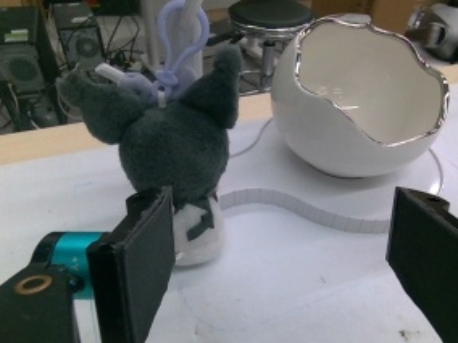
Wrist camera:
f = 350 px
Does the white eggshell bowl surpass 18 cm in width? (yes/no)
no
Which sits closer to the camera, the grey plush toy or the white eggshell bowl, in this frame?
the grey plush toy
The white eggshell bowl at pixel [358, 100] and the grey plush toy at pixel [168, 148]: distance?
roughly 20.5 cm
